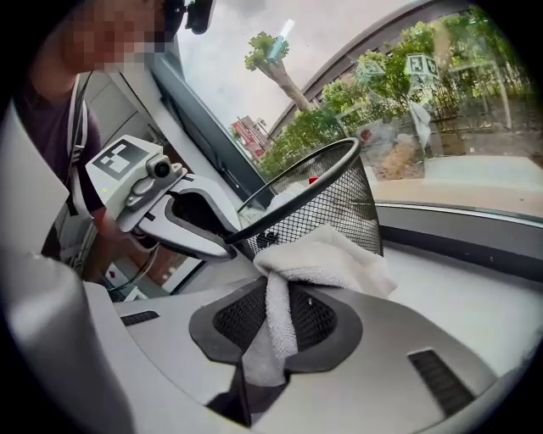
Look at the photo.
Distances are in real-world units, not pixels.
Say how far point column 196, row 273 is from point column 204, row 104. Answer: Estimated: 2858 mm.
Depth to point column 176, row 238, please. Answer: Roughly 100 mm from the viewpoint.
Tell me the distance from the viewpoint to point column 191, row 138. Answer: The depth is 1244 mm.
Is point column 253, row 314 more distant from the camera than 36 mm? (Y/N) Answer: Y
Camera-to-point column 204, row 104 range? Answer: It's 556 mm away.
What distance is point column 196, row 273 from the camera at? Answer: Point column 196, row 273 sits about 2304 mm away.
what is the distance from camera to point column 224, row 148 minus the distance to point column 190, row 186 Answer: That's about 533 mm.
